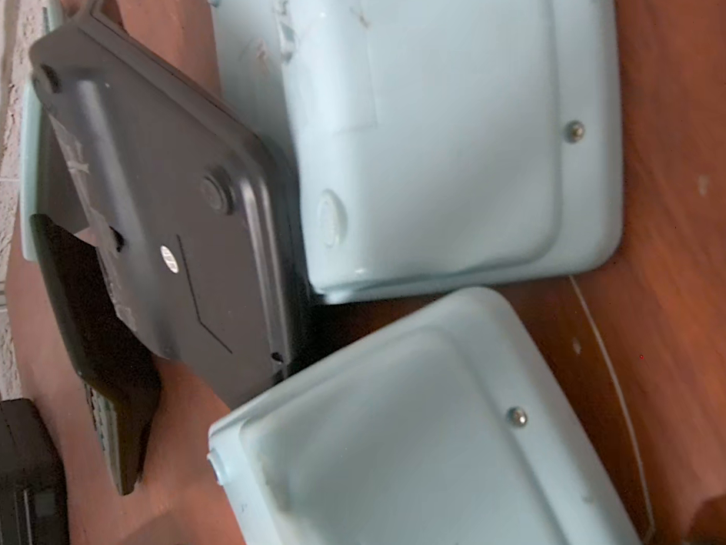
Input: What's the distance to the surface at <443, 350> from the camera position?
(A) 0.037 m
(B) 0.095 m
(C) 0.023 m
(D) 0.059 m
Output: B
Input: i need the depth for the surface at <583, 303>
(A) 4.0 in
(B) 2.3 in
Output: A
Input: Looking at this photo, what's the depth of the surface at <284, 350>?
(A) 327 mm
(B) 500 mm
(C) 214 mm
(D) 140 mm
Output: D
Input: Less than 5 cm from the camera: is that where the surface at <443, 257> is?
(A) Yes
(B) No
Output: B
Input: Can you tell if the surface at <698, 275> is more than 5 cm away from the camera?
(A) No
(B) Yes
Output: B
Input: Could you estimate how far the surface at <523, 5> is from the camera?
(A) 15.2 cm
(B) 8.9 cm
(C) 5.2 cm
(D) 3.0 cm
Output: B
